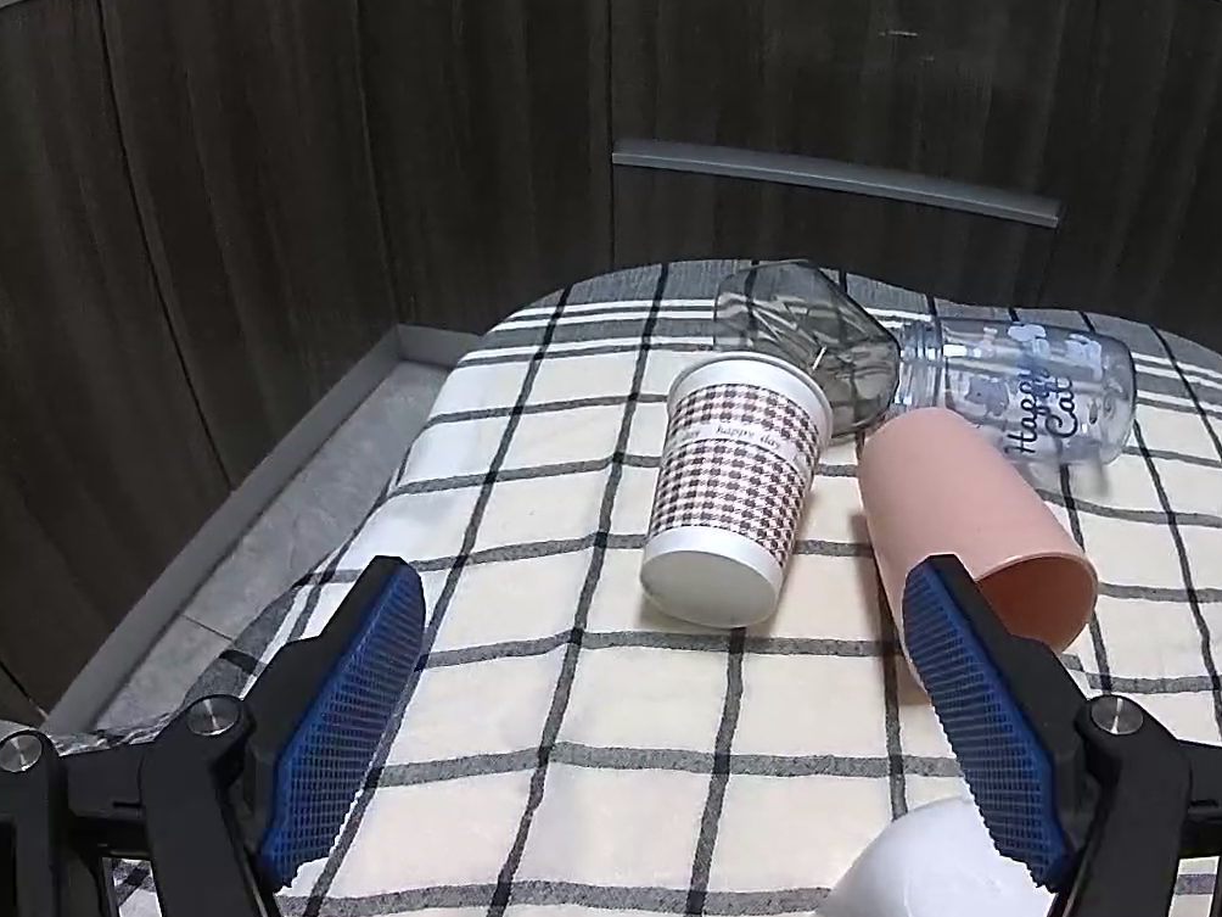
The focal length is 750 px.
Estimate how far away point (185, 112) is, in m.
0.662
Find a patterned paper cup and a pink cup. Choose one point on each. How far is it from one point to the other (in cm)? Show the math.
Patterned paper cup: pixel (749, 418), depth ≈ 28.3 cm
Pink cup: pixel (939, 490), depth ≈ 25.5 cm
Difference across the image ≈ 7.1 cm
Depth difference = 28.3 - 25.5 = 2.8 cm
Straight-line distance = sqrt(difference across the image^2 + depth difference^2) = sqrt(7.1^2 + 2.8^2) = 7.6 cm
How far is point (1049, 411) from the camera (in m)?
0.316
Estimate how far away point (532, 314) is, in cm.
46.8
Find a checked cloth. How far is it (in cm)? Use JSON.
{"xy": [587, 853], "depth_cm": 19.5}
